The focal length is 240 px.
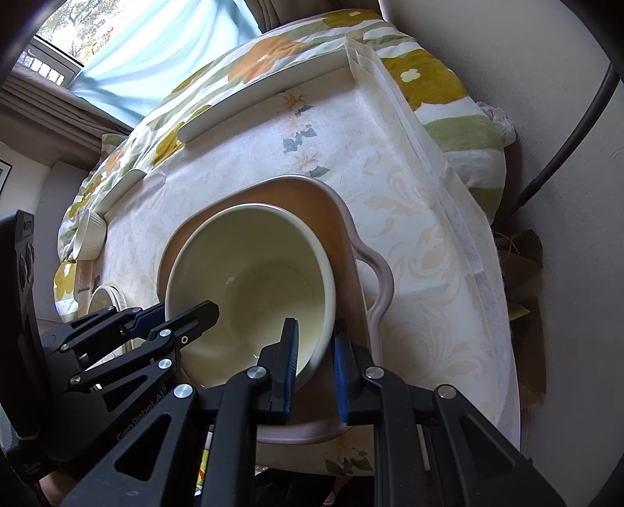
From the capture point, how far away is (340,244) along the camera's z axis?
0.359 feet

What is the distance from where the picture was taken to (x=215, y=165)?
0.245 metres

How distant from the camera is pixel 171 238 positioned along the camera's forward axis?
5.93 inches

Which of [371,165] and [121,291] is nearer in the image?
[371,165]

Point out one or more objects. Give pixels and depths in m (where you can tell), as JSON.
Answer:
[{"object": "loop handle", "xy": [380, 280], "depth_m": 0.098}, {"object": "bed cover", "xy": [273, 51]}]

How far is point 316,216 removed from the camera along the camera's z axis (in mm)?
119

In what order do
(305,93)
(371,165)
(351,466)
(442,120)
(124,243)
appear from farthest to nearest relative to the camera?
1. (442,120)
2. (124,243)
3. (305,93)
4. (371,165)
5. (351,466)

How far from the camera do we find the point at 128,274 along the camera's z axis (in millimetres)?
271

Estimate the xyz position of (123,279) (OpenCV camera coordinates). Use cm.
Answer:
(-28.5, 1.9, 27.6)

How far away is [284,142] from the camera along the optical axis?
0.707 ft

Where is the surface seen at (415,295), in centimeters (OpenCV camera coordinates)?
(6.6, 1.9, 14.5)

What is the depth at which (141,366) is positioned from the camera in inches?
3.34

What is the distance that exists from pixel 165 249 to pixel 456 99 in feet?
1.691

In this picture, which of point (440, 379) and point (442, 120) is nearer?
point (440, 379)

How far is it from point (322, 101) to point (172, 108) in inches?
36.27

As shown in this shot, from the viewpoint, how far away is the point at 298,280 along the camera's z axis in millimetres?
151

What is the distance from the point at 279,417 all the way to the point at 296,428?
0.148 ft
